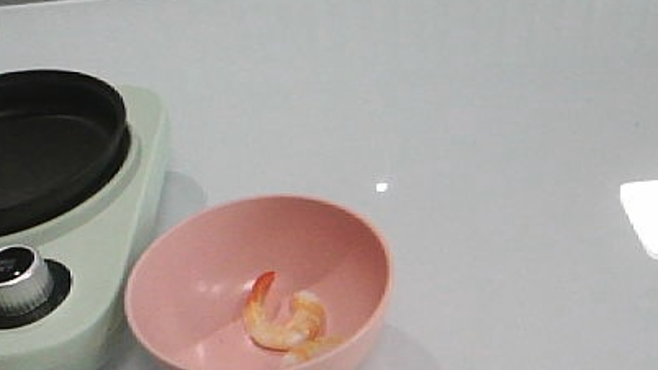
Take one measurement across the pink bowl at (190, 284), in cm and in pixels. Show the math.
Real span: about 12.7 cm
Edge pixels: (127, 313), (390, 282)
Span in pixels = sqrt((390 - 127)^2 + (313 - 282)^2) = 265 px
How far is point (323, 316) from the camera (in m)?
0.431
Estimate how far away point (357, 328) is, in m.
0.412
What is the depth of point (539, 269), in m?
0.467
